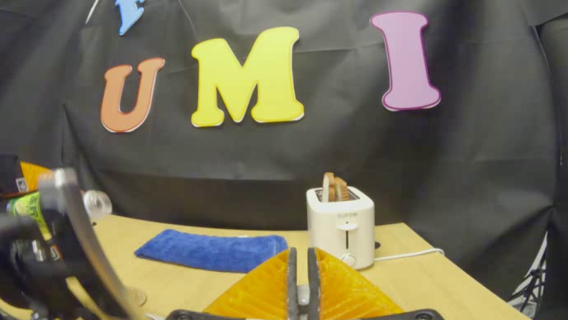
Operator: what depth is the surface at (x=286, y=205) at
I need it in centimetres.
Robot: About 74.6 cm.
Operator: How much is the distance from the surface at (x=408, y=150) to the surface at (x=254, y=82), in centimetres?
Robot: About 46.2 cm.
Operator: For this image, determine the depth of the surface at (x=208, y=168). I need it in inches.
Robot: About 30.5 in.
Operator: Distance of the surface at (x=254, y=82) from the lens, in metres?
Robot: About 0.731 m.
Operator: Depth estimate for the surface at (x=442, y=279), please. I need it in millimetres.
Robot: About 384 mm.
